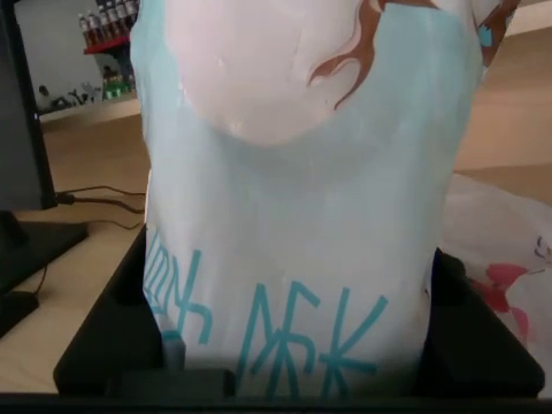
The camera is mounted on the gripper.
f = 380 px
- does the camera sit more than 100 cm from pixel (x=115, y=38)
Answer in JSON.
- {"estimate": true}
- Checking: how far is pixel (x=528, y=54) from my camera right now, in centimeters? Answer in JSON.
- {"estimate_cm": 40.5}
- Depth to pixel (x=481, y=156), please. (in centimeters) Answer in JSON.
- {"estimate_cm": 47.4}
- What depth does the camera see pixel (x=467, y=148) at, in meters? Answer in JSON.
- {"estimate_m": 0.475}
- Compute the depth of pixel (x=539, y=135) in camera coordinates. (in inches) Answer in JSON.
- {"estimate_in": 17.3}
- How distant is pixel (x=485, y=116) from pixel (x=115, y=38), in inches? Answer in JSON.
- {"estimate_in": 85.2}
